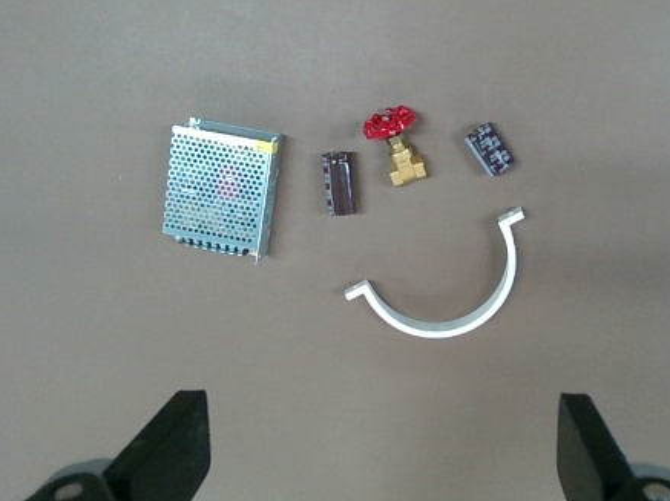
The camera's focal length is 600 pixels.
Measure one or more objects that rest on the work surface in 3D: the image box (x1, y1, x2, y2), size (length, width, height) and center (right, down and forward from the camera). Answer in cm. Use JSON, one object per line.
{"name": "brass valve", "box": [363, 106, 428, 187], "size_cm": [7.4, 4.9, 3.7], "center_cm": [6.4, -10.4, 57.4]}
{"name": "white curved handle", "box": [345, 207, 524, 339], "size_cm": [19.5, 9.7, 2.2], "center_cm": [11.9, 3.8, 61.0]}

